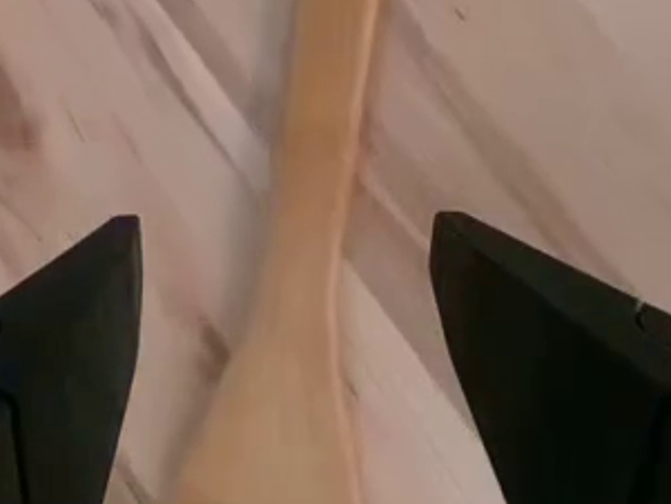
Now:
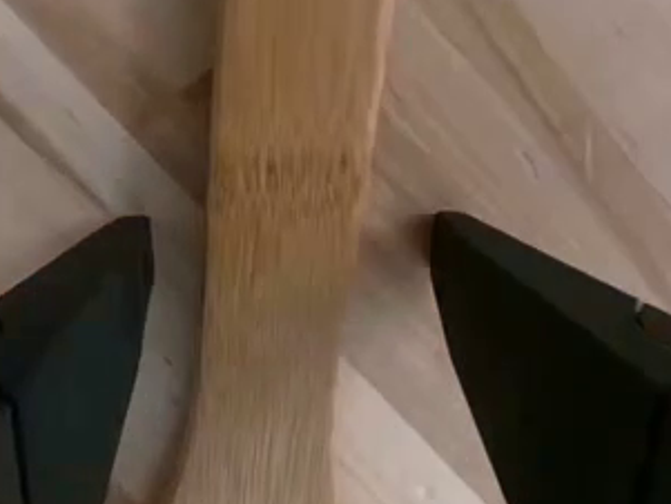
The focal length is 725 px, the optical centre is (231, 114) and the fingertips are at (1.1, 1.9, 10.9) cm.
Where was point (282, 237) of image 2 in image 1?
[308, 173]
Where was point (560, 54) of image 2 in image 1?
[473, 91]
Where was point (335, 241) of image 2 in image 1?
[333, 169]
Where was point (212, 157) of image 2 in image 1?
[282, 128]
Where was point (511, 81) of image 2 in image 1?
[446, 106]
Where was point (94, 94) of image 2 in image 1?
[231, 102]
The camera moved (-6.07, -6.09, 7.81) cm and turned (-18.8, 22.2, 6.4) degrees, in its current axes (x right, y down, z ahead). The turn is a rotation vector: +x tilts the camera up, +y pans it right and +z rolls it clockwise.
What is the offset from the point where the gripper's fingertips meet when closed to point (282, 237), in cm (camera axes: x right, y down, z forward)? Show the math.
Same point in image 1: (308, 173)
Lens distortion: small
Without the rotation = (308, 173) rotated by (18.8, -22.2, -6.4) degrees = (10, -67)
Parallax in y = -67 - 237 = -304 px
Pixels from centre = -67 - 114 = -181 px
Depth = (focal length * move down - pixels from centre * move ahead) / parallax = (725 * (-6.09) - (-181) * 7.81) / (-304) = (-4415.25 - (-1413.61)) / (-304) = -3001.64 / (-304) = 9.9 cm
Right of the camera = (x - centre x) * depth / focal length = (282 - 231) * 9.9 / 725 = 0.7 cm
Down from the camera = (y - centre y) * depth / focal length = (237 - 114) * 9.9 / 725 = 1.7 cm
From the fingertips = (right, down, depth) - fingertips = (0.7, 1.7, 9.9) - (1.1, 1.9, 10.9) = (-0.4, -0.2, -1.0) cm
Between the fingers? yes
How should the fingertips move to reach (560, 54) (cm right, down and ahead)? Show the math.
Same point in image 1: (473, 91)
Lens distortion: small
Without the rotation = (473, 91) rotated by (18.8, -22.2, -6.4) degrees = (170, -166)
Parallax in x = 170 - 560 = -390 px
Pixels from centre = 170 - 231 = -61 px
Depth = (focal length * move right - pixels from centre * move ahead) / parallax = (725 * (-6.07) - (-61) * 7.81) / (-390) = (-4400.75 - (-476.41)) / (-390) = -3924.34 / (-390) = 10.1 cm
Right of the camera = (x - centre x) * depth / focal length = (560 - 231) * 10.1 / 725 = 4.6 cm
Down from the camera = (y - centre y) * depth / focal length = (54 - 114) * 10.1 / 725 = -0.8 cm
From the fingertips = (right, down, depth) - fingertips = (4.6, -0.8, 10.1) - (1.1, 1.9, 10.9) = (3.5, -2.7, -0.8) cm
Between the fingers? no
